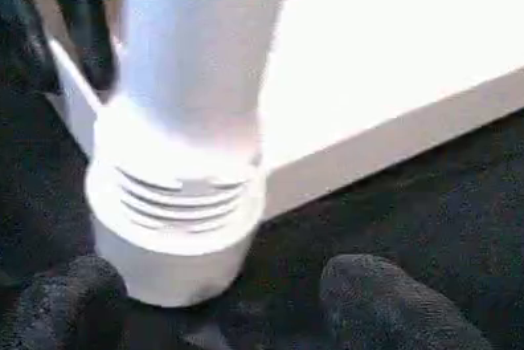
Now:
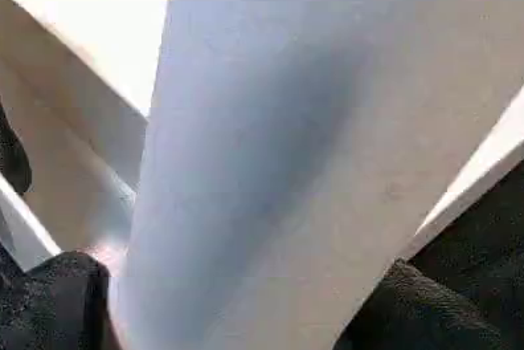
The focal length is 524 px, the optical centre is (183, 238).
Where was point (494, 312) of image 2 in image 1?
[492, 183]
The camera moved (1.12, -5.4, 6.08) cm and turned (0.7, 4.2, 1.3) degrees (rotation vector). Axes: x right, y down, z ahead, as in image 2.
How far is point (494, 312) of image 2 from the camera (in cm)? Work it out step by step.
Same point in image 1: (492, 183)
Lens distortion: small
Corrected for the turn = (492, 183) rotated by (-0.7, -4.2, -1.3) degrees = (441, 185)
Parallax in y = 185 - 312 = -127 px
Pixels from centre = 185 - 238 = -53 px
Depth = (focal length × move down - pixels from centre × move ahead) / parallax = (524 × (-5.4) - (-53) × 6.08) / (-127) = (-2829.6 - (-322.24)) / (-127) = -2507.36 / (-127) = 19.7 cm
